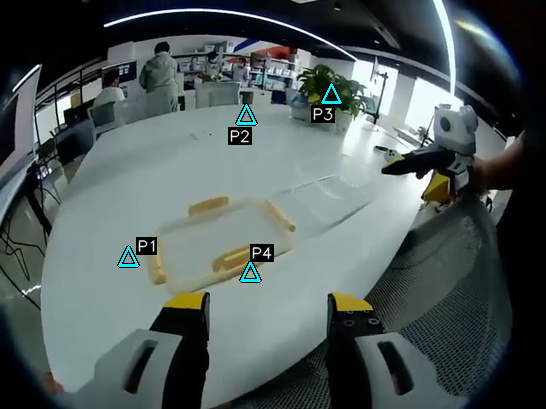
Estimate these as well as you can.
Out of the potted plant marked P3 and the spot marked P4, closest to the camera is the spot marked P4.
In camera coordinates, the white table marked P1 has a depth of 18.8 centimetres.
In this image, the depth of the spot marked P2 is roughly 83.0 centimetres.
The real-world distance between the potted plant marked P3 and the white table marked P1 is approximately 88.9 centimetres.
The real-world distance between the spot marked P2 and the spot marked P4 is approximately 84.9 centimetres.
